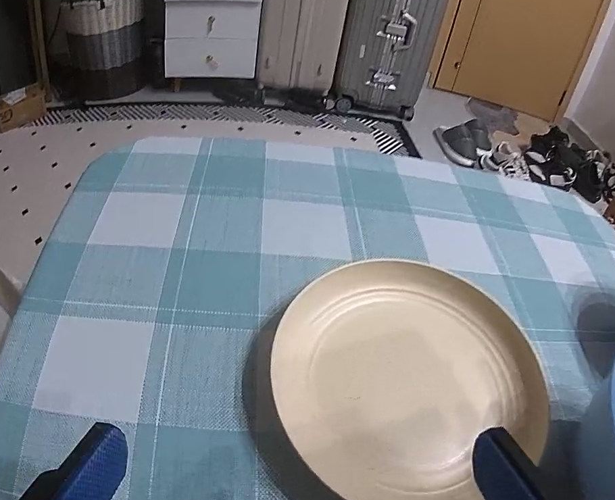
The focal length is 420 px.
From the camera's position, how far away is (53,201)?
3.864 ft

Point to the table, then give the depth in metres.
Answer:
(174, 289), 0.342 metres

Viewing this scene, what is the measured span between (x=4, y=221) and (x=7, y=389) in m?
1.135

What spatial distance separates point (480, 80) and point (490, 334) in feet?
8.429

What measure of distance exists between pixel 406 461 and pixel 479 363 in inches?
4.61

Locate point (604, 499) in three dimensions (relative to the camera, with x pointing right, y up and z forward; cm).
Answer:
(20.6, -15.9, 18.7)

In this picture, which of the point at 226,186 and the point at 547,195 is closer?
the point at 226,186

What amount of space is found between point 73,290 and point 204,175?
0.206 m

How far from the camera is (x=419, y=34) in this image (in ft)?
5.311

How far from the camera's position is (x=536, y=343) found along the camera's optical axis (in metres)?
0.361

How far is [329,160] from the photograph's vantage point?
0.526m

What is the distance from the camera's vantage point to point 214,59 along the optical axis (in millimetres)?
1685

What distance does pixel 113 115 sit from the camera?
1.625m

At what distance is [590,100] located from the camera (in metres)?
2.320

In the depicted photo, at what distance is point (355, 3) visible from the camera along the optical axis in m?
1.535

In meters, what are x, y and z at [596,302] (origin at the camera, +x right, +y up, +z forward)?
(0.364, -0.053, 0.426)

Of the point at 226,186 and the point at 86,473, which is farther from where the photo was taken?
the point at 226,186
